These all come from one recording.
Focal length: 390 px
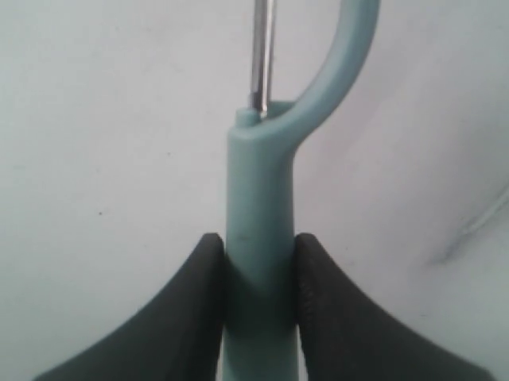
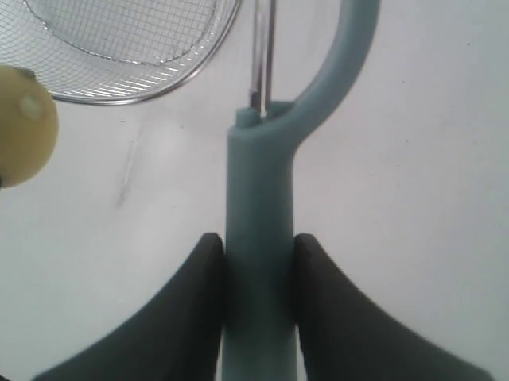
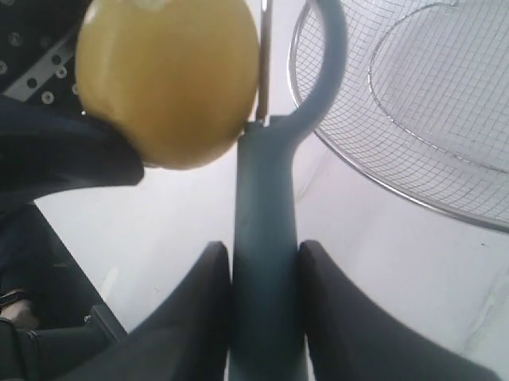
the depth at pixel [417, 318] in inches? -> 11.5 in
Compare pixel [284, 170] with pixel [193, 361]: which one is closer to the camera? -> pixel [193, 361]
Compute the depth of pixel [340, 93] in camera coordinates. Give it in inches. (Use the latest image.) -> 14.9 in
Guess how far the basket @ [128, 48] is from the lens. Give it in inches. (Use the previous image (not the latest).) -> 13.9 in
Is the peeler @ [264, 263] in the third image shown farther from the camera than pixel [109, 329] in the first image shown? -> no
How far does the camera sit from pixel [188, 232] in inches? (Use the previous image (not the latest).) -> 13.3 in
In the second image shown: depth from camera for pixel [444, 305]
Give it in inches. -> 10.9 in
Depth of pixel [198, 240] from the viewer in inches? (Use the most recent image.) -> 17.6 in
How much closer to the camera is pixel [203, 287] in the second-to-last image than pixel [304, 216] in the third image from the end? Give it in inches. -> 2.8 in
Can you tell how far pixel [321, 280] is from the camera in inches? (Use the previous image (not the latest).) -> 3.5 in
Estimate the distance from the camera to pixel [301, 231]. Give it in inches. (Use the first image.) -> 6.3 in
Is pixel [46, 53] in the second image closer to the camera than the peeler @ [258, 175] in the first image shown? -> no
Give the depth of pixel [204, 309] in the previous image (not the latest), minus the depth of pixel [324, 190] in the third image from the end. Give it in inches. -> -2.8 in
